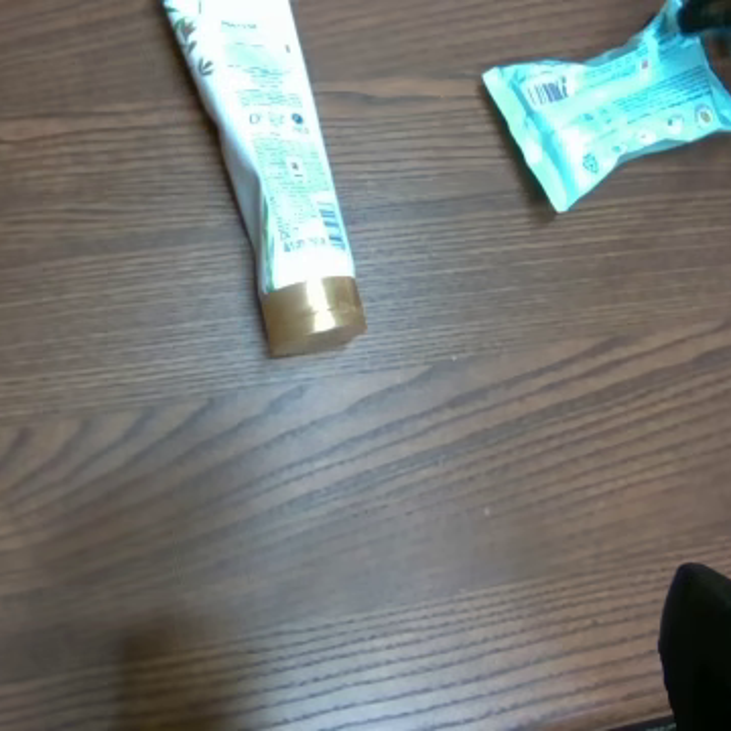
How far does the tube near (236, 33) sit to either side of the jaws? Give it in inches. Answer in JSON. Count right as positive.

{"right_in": -1.4}

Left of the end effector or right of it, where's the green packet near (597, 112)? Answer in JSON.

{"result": "right"}

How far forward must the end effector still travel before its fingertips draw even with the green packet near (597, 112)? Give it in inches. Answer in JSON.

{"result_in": 12.2}

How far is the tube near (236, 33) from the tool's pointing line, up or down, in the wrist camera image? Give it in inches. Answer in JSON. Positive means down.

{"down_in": -3.1}

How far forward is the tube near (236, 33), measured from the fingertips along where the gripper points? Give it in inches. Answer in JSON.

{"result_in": 11.8}

